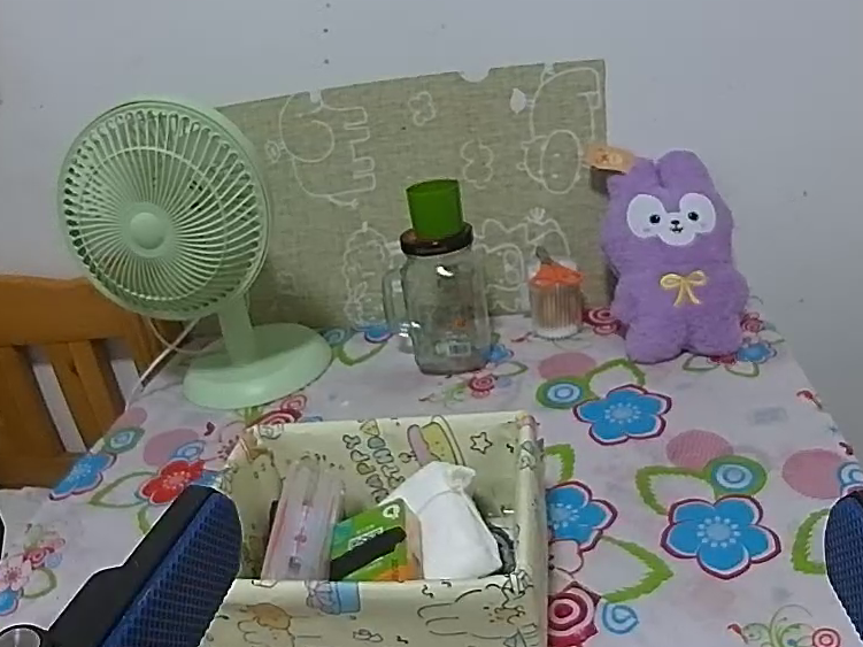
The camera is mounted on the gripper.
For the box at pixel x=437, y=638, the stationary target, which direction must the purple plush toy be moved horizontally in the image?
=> Left
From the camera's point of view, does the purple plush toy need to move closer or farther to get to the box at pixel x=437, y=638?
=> Closer
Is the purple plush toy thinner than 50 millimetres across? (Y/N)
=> N
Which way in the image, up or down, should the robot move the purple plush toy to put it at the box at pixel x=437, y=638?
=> Down
